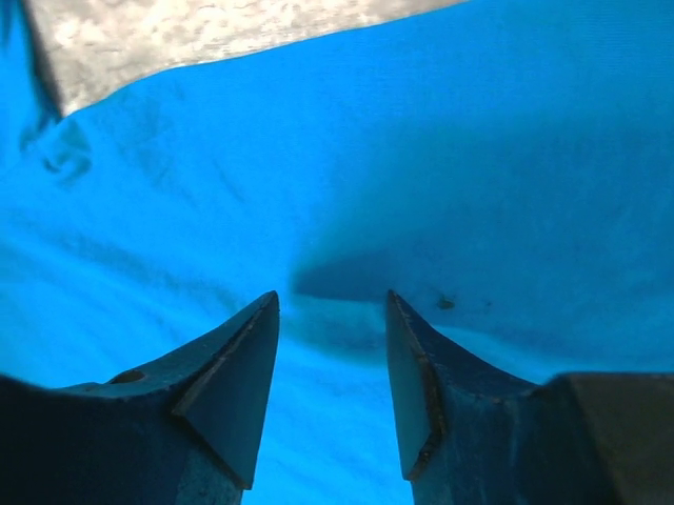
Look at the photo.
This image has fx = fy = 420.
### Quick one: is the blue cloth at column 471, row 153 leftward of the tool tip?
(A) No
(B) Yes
(A)

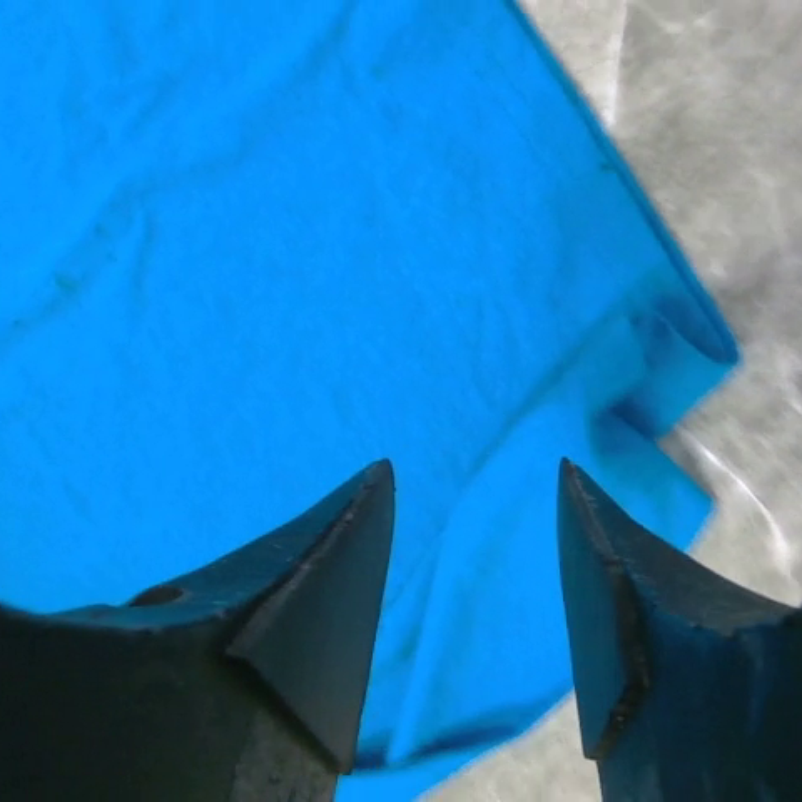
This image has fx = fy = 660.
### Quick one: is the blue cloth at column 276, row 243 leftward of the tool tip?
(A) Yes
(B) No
(A)

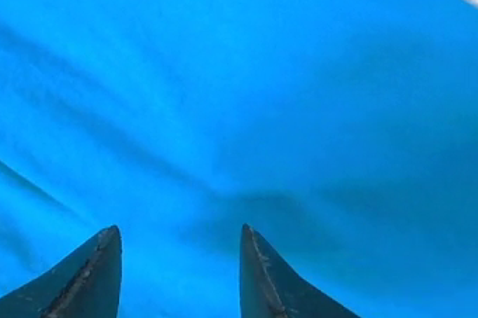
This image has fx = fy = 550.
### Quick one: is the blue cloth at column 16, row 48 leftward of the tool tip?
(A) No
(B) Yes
(B)

